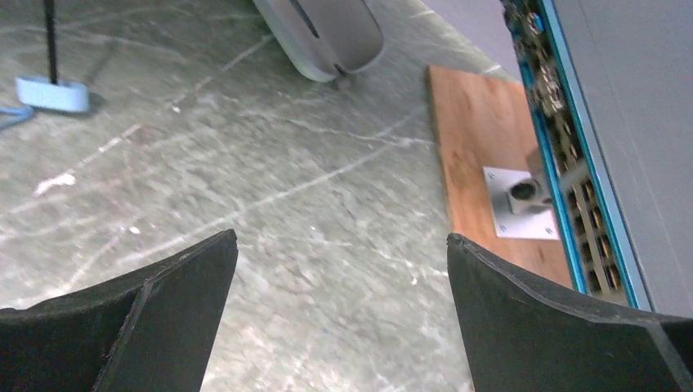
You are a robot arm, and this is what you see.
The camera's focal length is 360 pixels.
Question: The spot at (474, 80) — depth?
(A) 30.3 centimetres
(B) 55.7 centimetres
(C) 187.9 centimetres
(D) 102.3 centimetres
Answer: B

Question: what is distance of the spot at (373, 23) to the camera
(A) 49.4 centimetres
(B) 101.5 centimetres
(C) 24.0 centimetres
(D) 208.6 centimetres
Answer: A

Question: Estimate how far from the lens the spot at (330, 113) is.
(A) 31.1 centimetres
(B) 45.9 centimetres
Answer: B

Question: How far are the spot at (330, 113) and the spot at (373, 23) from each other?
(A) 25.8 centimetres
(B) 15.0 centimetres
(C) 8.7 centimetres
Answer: B

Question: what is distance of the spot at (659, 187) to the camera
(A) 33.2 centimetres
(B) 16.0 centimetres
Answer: B

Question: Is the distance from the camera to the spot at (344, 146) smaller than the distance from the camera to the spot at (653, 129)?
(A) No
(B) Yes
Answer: A

